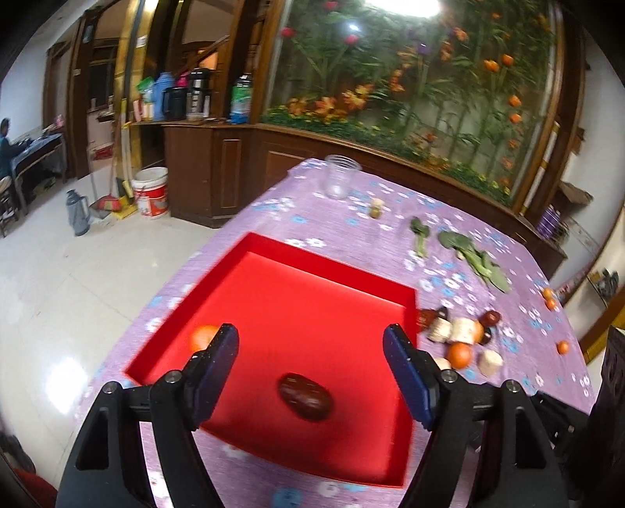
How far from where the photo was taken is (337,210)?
48.5cm

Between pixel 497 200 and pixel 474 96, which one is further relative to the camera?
pixel 497 200

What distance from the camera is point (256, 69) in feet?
3.42

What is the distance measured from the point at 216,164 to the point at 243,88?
509 millimetres

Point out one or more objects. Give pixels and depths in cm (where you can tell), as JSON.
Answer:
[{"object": "orange", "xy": [203, 338]}, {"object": "dark brown fruit", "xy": [305, 397], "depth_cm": 17.0}, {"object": "red tray", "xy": [336, 297], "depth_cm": 29.5}, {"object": "clear cup", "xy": [341, 176]}]

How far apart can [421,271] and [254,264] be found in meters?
0.27

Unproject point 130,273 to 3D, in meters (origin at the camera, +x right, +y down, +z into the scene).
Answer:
(-1.077, 0.060, 1.134)

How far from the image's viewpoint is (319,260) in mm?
308

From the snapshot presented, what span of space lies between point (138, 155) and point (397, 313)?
210.6 centimetres

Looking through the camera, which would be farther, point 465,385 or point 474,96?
point 474,96

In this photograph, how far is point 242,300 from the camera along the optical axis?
261 mm

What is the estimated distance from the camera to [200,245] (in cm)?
144.3

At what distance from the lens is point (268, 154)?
1354 millimetres

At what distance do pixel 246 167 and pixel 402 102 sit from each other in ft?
3.45

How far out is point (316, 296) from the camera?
0.947ft

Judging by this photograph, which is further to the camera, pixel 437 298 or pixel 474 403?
pixel 437 298

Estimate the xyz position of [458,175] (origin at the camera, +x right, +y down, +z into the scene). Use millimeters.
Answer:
(897, -536, 1204)

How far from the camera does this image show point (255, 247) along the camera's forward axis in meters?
0.32
